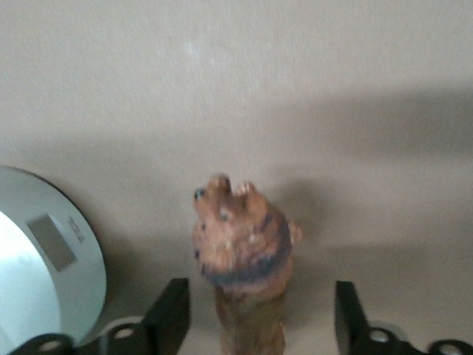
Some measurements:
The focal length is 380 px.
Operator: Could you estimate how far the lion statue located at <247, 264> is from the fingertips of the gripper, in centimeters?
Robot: 5.3
